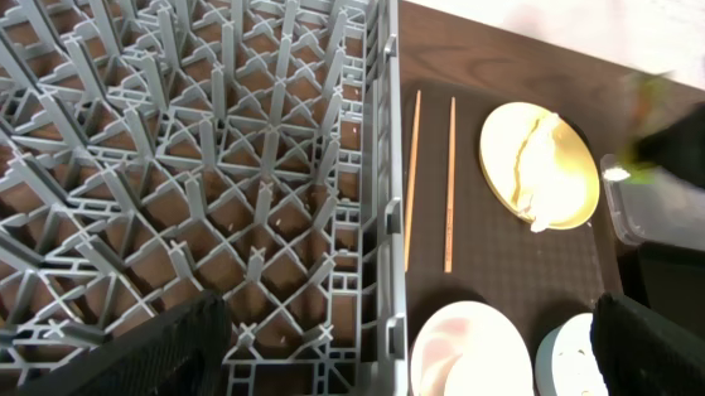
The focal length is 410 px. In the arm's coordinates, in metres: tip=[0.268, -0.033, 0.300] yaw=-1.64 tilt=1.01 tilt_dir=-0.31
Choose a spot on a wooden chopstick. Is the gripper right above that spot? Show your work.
Wooden chopstick: at (415, 136)
Spot straight below the gripper: (273, 372)
Gap right in the image ~ 0.126 m
Gap up in the image ~ 0.265 m
Image right, in the arm's axes = (cos(yaw), sin(yaw)) = (cos(-1.64), sin(-1.64)) = (-0.069, -0.998)
Image up, in the arm's axes = (-sin(yaw), cos(yaw)) = (0.998, -0.069)
Move = gap right * image right + gap up * image up = 0.126 * (-0.069, -0.998) + 0.265 * (0.998, -0.069) = (0.256, -0.144) m
Goal = tip + move = (0.268, -0.033) + (0.256, -0.144) = (0.524, -0.177) m
Length of the move = sqrt(0.256**2 + (-0.144)**2) = 0.294 m
Lined up (within 0.02 m)? 0.294 >= 0.02, so no
